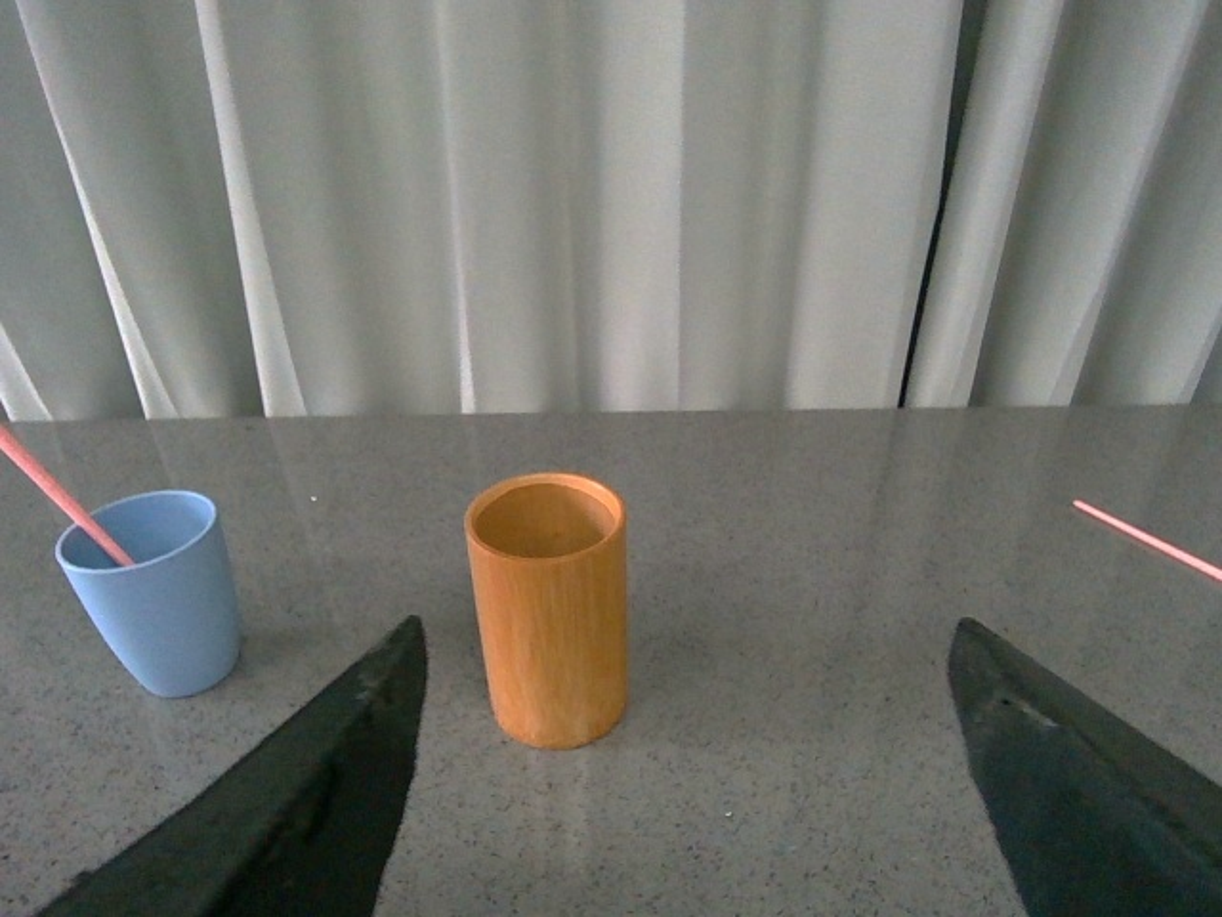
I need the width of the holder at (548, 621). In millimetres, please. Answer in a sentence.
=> To grasp the holder at (548, 621), the gripper must open about 76 millimetres.
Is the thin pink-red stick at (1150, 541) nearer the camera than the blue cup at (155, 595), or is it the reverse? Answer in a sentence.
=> Of the thin pink-red stick at (1150, 541) and the blue cup at (155, 595), nearest the camera position is the blue cup.
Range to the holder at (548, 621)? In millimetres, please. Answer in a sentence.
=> The holder at (548, 621) is at a depth of 359 millimetres.
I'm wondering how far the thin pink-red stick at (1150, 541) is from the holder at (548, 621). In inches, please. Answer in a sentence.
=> The actual distance between the holder at (548, 621) and the thin pink-red stick at (1150, 541) is close to 19.1 inches.
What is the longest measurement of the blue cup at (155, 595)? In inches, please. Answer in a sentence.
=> From one end to the other, the blue cup at (155, 595) is roughly 4.7 inches.
